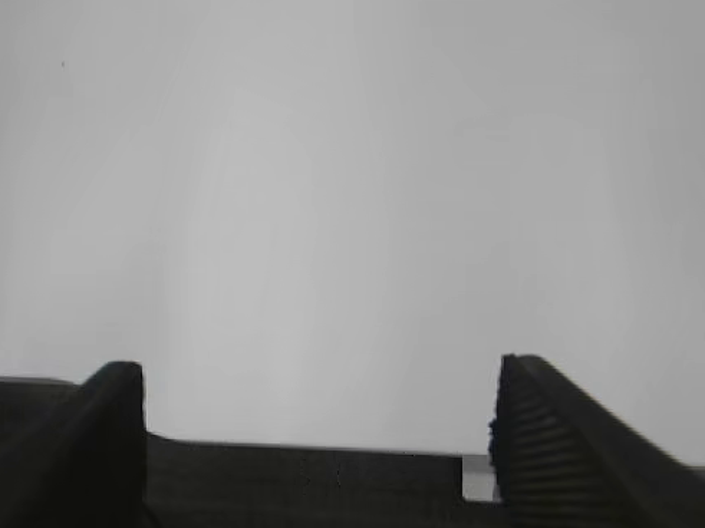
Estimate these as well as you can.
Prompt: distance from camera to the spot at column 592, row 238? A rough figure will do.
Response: 35 cm

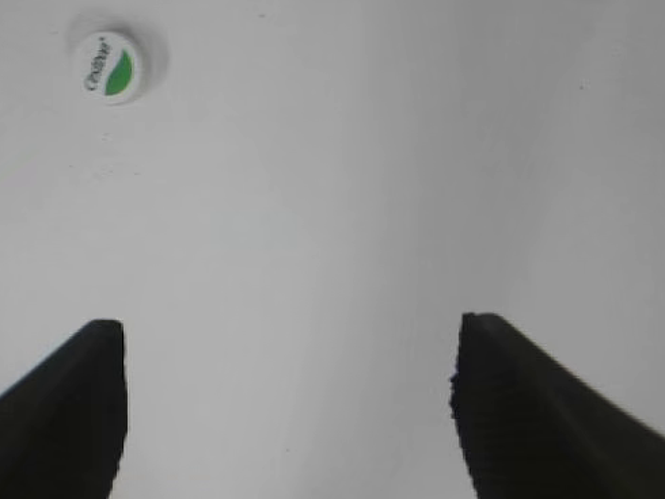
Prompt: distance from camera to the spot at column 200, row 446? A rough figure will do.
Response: 34 cm

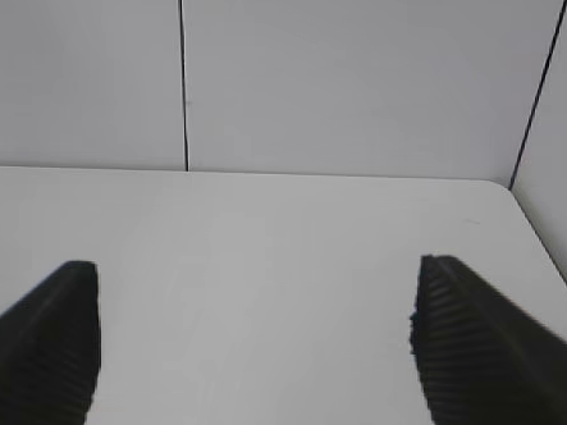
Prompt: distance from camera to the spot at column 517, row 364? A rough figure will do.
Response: 8 cm

